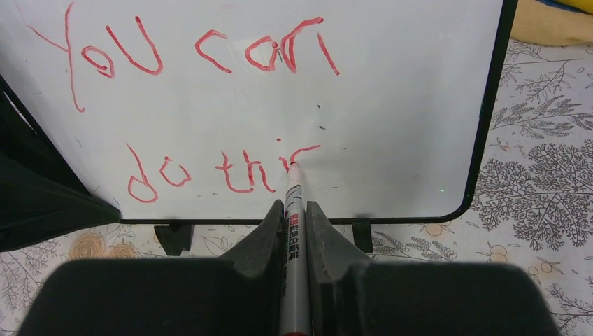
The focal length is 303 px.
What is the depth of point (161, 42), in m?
0.166
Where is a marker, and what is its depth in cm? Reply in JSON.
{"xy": [293, 194], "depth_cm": 16.0}
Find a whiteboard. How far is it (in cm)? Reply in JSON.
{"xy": [405, 90], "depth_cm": 16.5}
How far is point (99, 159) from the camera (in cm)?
22.5
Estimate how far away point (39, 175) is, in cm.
21.2
